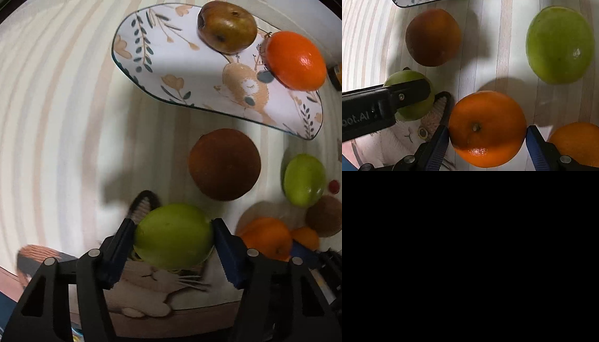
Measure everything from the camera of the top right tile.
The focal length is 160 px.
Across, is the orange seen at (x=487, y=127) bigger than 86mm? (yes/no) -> No.
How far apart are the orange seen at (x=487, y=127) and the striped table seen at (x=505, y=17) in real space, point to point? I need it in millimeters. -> Around 109mm, point to point.
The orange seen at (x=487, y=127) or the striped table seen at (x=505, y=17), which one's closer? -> The orange, it seems.
